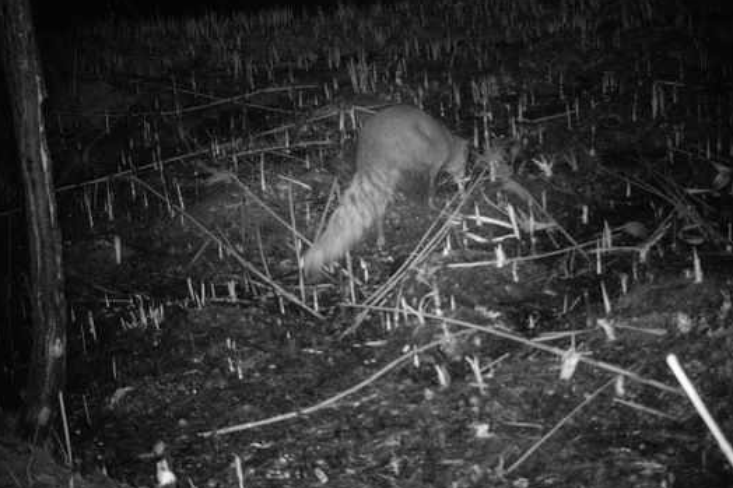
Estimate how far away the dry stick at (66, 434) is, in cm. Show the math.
Endpoints: (60, 390), (71, 467)
Real span ≈ 30.3 cm
Apparent span = √((71 − 60)² + (467 − 390)²) = 78 px
Focal length ≈ 650 px
Depth = focal length × real span ÷ apparent span = 650 × 30.3 ÷ 78 = 252.5 cm
